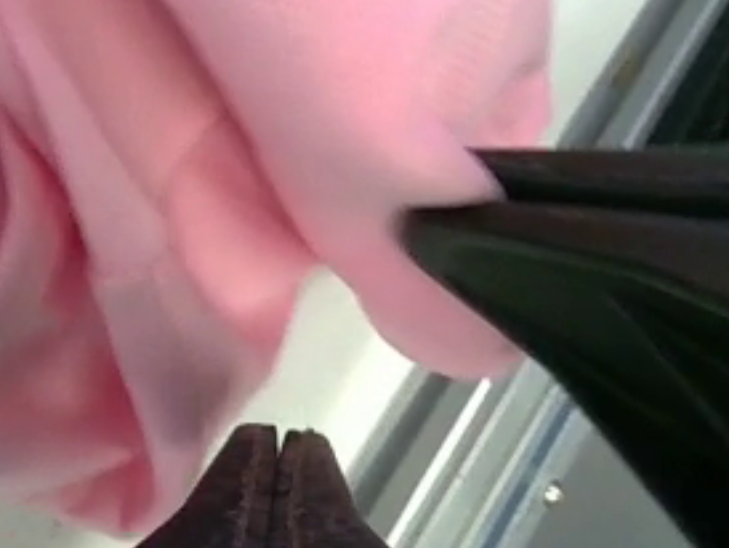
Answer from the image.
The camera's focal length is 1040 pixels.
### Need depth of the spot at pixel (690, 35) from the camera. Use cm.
34.8

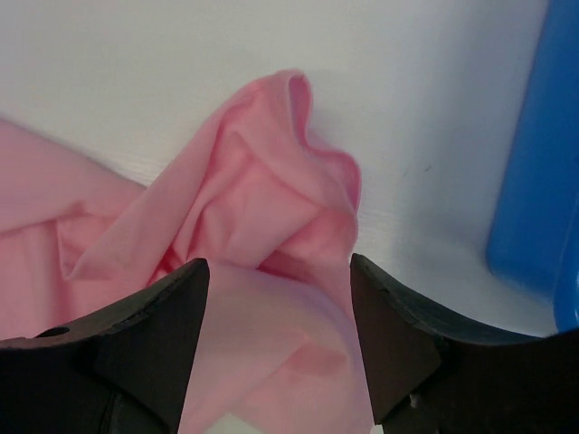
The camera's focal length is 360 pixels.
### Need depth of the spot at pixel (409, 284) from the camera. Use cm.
27.5

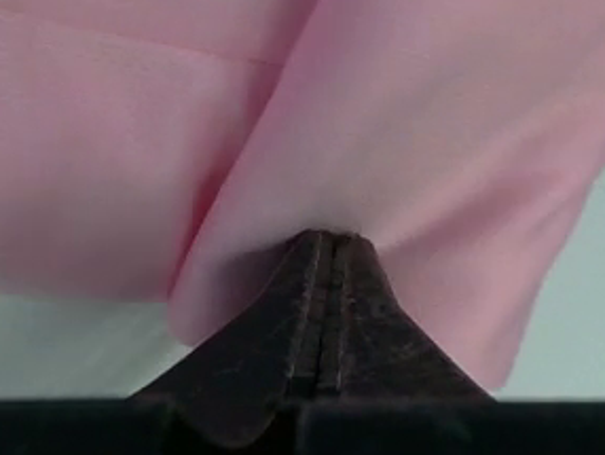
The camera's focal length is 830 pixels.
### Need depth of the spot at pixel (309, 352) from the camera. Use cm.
9.2

